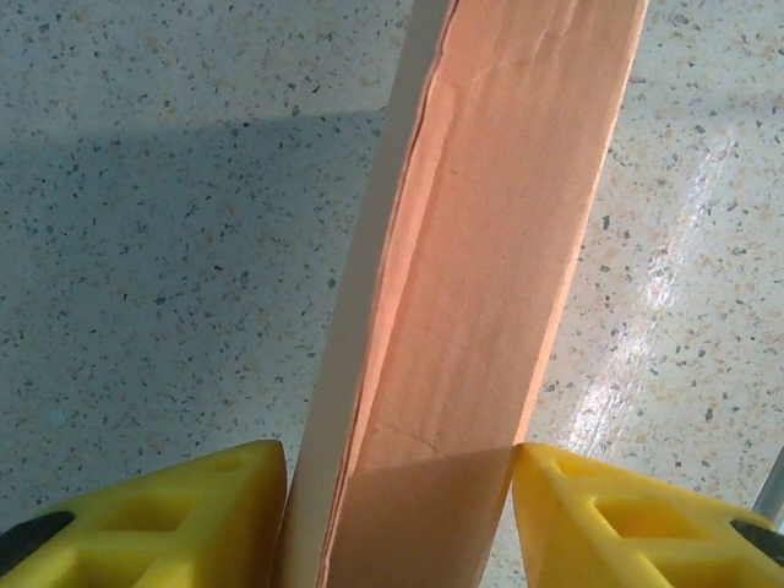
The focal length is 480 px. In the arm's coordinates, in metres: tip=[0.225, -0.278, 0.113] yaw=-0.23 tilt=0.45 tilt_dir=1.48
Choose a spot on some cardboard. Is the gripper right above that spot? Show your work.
Cardboard: at (505, 104)
Going straight down, the gripper lands at: (398, 468)
Gap right in the image ~ 0.019 m
Gap up in the image ~ 0.068 m
Image right, in the arm's axes = (cos(yaw), sin(yaw)) = (cos(-0.23), sin(-0.23)) = (0.974, -0.228)
Image up, in the arm's axes = (-sin(yaw), cos(yaw)) = (0.228, 0.974)
Move = gap right * image right + gap up * image up = 0.019 * (0.974, -0.228) + 0.068 * (0.228, 0.974) = (0.034, 0.062) m
New position = tip + move = (0.225, -0.278) + (0.034, 0.062) = (0.259, -0.216) m
Length of the move = sqrt(0.034**2 + 0.062**2) = 0.071 m
Lined up (within 0.02 m)? 0.071 >= 0.02, so no
